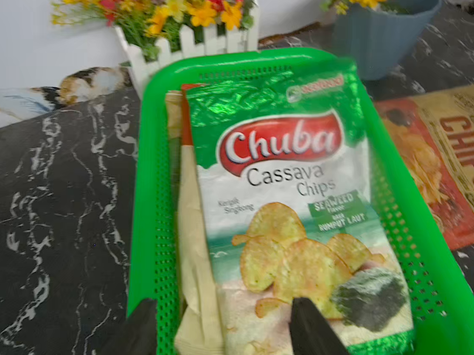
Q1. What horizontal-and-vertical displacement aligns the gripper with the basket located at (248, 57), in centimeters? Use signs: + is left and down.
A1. -2.8, -2.2

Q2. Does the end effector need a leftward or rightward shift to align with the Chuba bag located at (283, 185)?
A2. right

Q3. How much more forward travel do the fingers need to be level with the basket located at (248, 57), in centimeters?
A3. 33.2

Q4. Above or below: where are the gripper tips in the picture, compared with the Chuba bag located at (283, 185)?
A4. below

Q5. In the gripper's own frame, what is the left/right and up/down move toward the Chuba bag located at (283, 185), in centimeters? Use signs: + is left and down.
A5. -5.6, 7.2

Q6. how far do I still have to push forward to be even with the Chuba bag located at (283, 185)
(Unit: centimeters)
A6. 18.4

